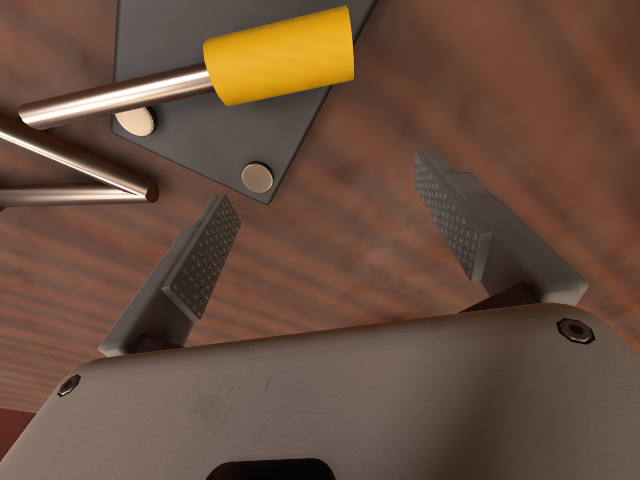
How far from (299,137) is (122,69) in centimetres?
9.2

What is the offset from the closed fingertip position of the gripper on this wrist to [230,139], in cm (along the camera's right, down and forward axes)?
(-5.2, -3.1, 0.3)

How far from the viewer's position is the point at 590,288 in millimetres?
242

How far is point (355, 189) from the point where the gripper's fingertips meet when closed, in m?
0.042

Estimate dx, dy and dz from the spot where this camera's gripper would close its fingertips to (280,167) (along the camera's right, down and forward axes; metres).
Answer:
(-0.024, -0.017, 0.014)

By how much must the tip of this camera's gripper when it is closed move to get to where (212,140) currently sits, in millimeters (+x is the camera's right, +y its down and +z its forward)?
(-62, -30, 3)

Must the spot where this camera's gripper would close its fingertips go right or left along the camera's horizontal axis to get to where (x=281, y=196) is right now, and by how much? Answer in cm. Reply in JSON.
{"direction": "left", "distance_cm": 2.7}

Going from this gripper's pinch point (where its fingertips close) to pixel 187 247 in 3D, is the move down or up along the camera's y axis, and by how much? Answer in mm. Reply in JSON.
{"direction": "down", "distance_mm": 31}

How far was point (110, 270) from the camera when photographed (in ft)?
0.744

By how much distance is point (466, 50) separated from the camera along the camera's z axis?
0.127 meters

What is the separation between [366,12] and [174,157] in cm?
12.7

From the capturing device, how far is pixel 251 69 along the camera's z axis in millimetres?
104

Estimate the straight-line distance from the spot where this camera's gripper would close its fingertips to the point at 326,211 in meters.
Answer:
0.045

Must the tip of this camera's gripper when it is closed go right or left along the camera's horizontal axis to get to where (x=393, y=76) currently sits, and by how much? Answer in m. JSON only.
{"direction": "right", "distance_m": 0.039}

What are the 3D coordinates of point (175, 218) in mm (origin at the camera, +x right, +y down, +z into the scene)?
(-110, -16, 191)

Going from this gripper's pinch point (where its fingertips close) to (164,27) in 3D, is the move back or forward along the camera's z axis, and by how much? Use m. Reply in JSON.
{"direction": "back", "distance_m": 0.028}

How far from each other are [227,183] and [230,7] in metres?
0.087

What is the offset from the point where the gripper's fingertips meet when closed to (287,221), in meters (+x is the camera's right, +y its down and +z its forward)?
(-0.024, 0.014, 0.049)

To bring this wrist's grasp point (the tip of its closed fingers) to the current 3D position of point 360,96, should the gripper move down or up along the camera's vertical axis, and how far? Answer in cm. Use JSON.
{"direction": "up", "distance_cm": 5.2}

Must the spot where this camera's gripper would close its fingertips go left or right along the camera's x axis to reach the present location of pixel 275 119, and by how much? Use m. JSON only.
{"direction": "left", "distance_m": 0.024}
